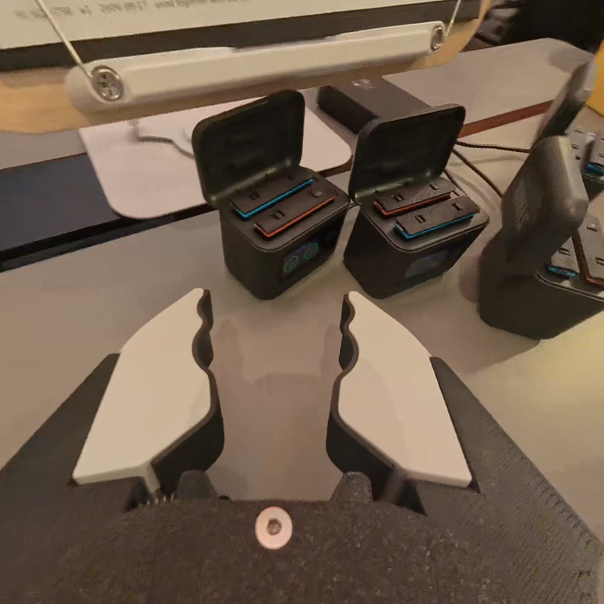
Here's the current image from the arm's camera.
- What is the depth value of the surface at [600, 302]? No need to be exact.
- roughly 7 in
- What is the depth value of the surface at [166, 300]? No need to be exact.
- roughly 8 in
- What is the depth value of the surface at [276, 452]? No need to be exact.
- roughly 6 in
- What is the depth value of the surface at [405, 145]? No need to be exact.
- roughly 8 in
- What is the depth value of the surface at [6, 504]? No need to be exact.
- roughly 2 in
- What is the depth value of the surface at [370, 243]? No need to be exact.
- roughly 8 in
